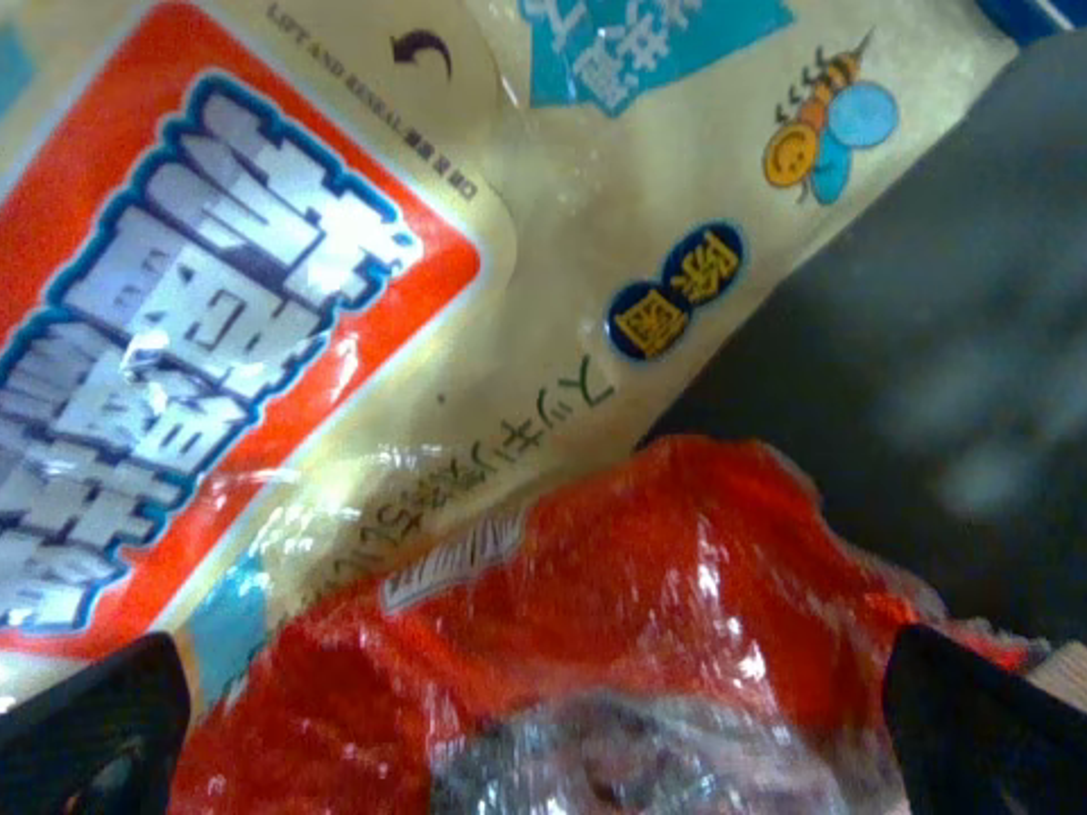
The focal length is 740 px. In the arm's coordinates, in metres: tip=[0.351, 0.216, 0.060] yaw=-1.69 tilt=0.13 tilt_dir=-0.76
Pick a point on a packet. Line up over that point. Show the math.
Packet: pixel (209, 354)
Where the gripper would land: (531, 650)
Offset right in the image ≈ -0.037 m
Offset up in the image ≈ 0.041 m
Image right, in the arm's axes = (cos(yaw), sin(yaw)) = (cos(-1.69), sin(-1.69)) = (-0.119, -0.993)
Image up, in the arm's axes = (-sin(yaw), cos(yaw)) = (0.993, -0.119)
Move = offset right × image right + offset up × image up = -0.037 × (-0.119, -0.993) + 0.041 × (0.993, -0.119) = (0.045, 0.032) m
Target = tip + move = (0.351, 0.216) + (0.045, 0.032) = (0.396, 0.248) m
Distance to move = √(0.045² + 0.032²) = 0.055 m
Lined up before moving (within 0.02 m)? 0.055 ≥ 0.02, so no
